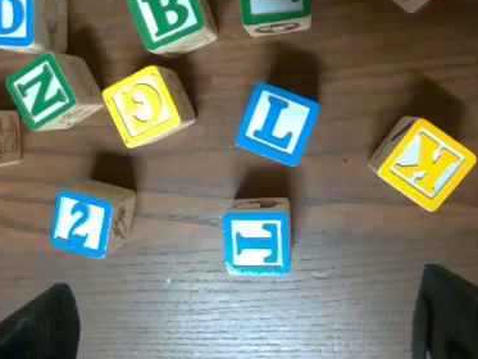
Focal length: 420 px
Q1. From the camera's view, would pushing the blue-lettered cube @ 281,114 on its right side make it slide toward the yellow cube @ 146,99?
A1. Yes.

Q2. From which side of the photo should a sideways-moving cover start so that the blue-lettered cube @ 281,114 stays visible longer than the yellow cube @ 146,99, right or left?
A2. Left.

